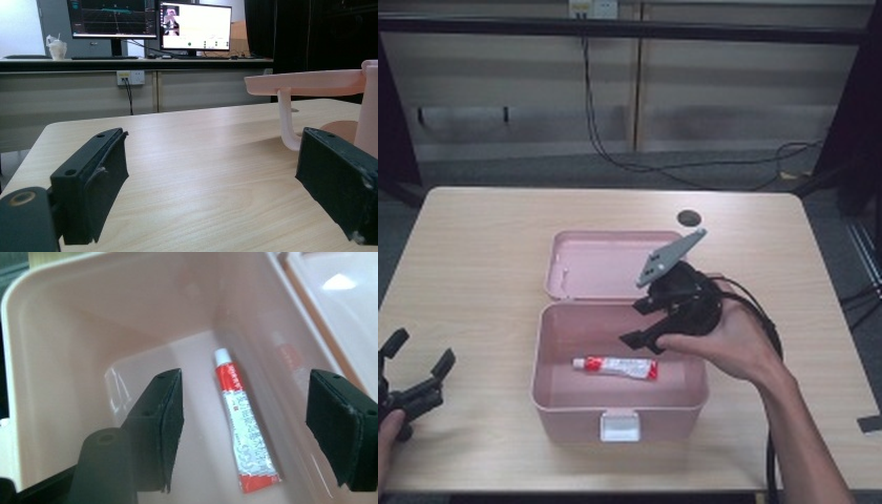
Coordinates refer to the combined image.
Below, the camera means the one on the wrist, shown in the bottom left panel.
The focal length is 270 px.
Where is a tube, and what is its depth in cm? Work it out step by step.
Position in the image: (241, 421)
Edge pixels: (215, 358), (262, 487)
Apparent size = √((262 - 215)² + (487 - 358)²) = 137 px
Actual size ≈ 12.1 cm
Distance from the camera = focal length · actual size / apparent size = 270 · 12.1 / 137 = 23.8 cm
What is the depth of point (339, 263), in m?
0.199
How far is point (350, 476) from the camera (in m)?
0.075
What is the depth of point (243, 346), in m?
0.275
